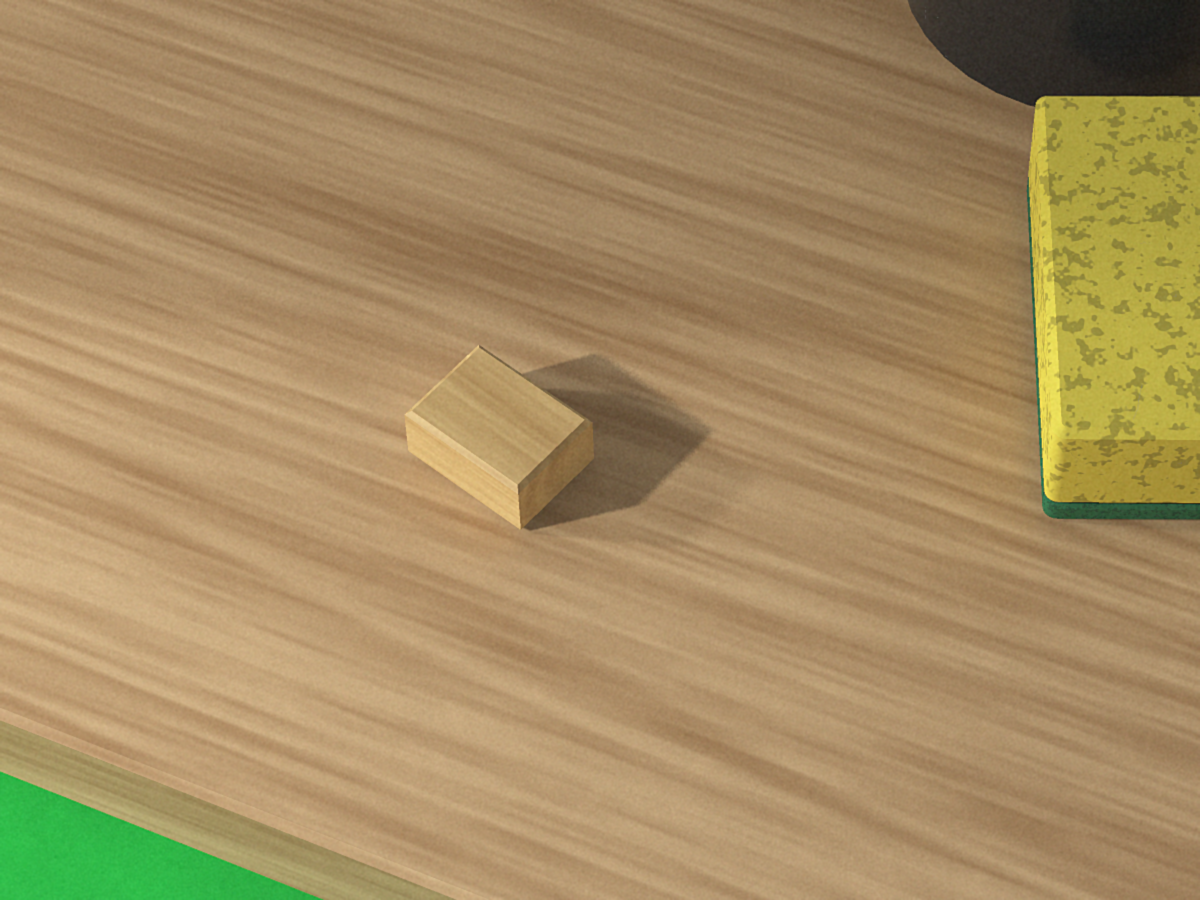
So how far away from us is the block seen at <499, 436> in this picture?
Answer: 93 cm
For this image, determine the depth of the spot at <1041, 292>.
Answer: 94 cm
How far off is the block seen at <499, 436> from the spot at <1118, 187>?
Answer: 16 cm
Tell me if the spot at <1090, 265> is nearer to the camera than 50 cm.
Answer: no
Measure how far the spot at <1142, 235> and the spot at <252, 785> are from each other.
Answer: 24 cm
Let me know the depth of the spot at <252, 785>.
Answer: 89 cm
